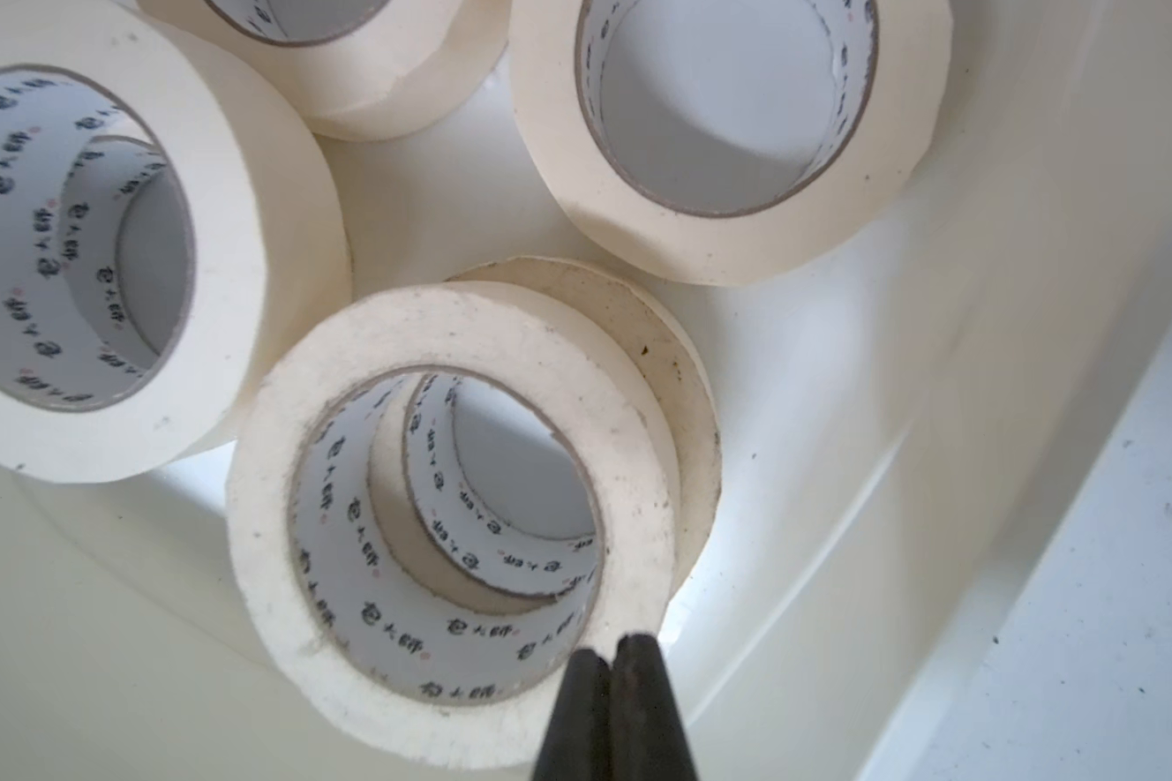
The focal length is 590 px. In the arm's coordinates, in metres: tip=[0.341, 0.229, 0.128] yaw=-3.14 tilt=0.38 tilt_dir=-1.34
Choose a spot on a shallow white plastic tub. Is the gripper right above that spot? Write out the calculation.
Shallow white plastic tub: pixel (4, 654)
Going straight down, the gripper lands at: (634, 580)
Offset right in the image: about -0.204 m
Offset up in the image: about -0.052 m
Image right, in the arm's axes = (cos(yaw), sin(yaw)) = (cos(-3.14), sin(-3.14)) = (-1.000, -0.002)
Image up, in the arm's axes = (-sin(yaw), cos(yaw)) = (0.002, -1.000)
Move = offset right * image right + offset up * image up = -0.204 * (-1.000, -0.002) + (-0.052) * (0.002, -1.000) = (0.204, 0.052) m
Goal = tip + move = (0.341, 0.229) + (0.204, 0.052) = (0.545, 0.281) m
Length of the move = sqrt(0.204^2 + 0.052^2) = 0.211 m
Lined up (within 0.02 m)? 0.211 >= 0.02, so no
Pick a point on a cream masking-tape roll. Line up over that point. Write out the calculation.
Cream masking-tape roll: pixel (93, 275)
Going straight down, the gripper lands at: (634, 580)
Offset right in the image: about -0.188 m
Offset up in the image: about 0.062 m
Image right, in the arm's axes = (cos(yaw), sin(yaw)) = (cos(-3.14), sin(-3.14)) = (-1.000, -0.002)
Image up, in the arm's axes = (-sin(yaw), cos(yaw)) = (0.002, -1.000)
Move = offset right * image right + offset up * image up = -0.188 * (-1.000, -0.002) + 0.062 * (0.002, -1.000) = (0.188, -0.062) m
Goal = tip + move = (0.341, 0.229) + (0.188, -0.062) = (0.529, 0.167) m
Length of the move = sqrt(0.188^2 + (-0.062)^2) = 0.198 m
Lined up before moving (within 0.02 m)? 0.198 >= 0.02, so no
